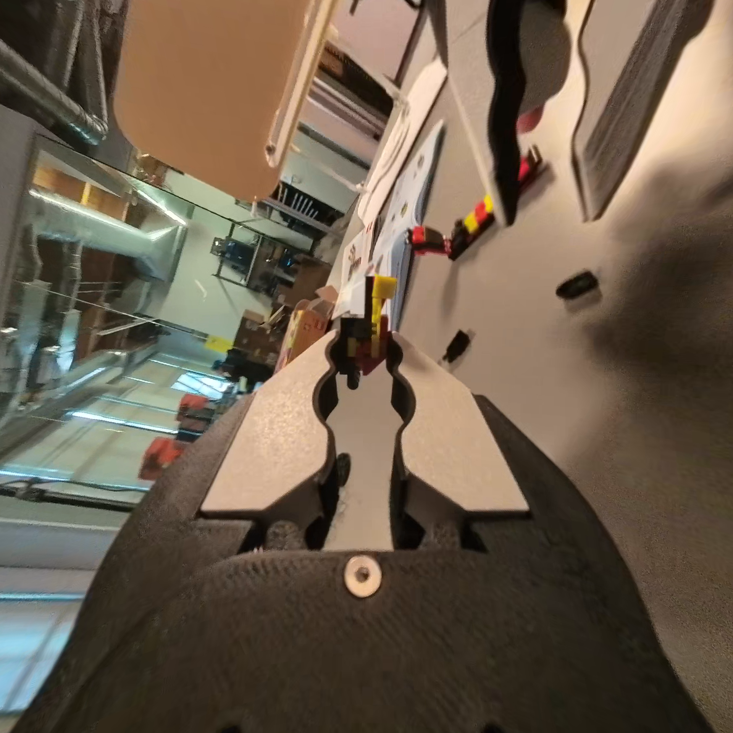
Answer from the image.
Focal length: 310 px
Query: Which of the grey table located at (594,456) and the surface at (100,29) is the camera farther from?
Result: The surface at (100,29)
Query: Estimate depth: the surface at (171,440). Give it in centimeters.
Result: 380.0 cm
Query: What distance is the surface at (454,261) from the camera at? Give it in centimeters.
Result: 23.4 cm
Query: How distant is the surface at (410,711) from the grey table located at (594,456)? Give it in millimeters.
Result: 106 mm
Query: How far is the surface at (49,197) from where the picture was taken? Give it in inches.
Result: 115.4 in
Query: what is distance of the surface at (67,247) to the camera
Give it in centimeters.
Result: 342.8 cm
